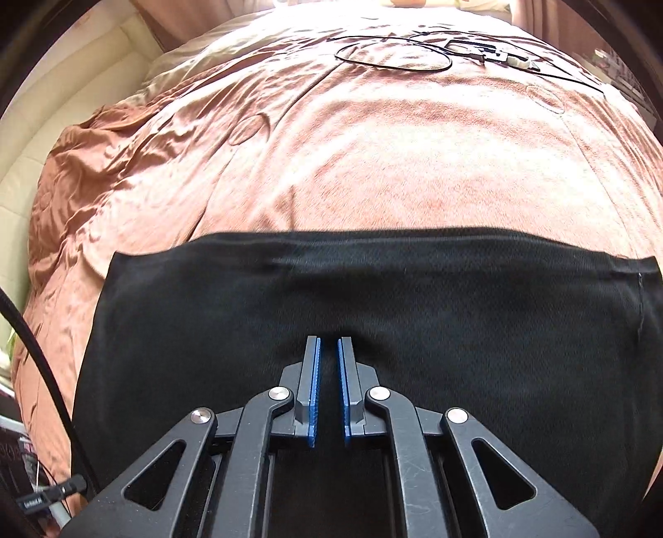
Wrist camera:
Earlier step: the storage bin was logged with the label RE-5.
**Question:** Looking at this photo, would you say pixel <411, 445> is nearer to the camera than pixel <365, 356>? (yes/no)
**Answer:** Yes

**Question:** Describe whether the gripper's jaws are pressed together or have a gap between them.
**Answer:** The gripper's jaws are slightly open, with a narrow gap between them.

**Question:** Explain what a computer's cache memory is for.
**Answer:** Cache memory keeps frequently used data close to the processor so it can be reached faster.

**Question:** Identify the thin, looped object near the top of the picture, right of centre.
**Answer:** It is a black cable lying in loose loops.

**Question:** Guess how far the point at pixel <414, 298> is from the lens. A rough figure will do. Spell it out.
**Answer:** Fourteen centimetres

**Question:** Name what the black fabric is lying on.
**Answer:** The pinkish bedding

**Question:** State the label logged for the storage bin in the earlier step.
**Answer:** The storage bin was logged with the label RE-5.

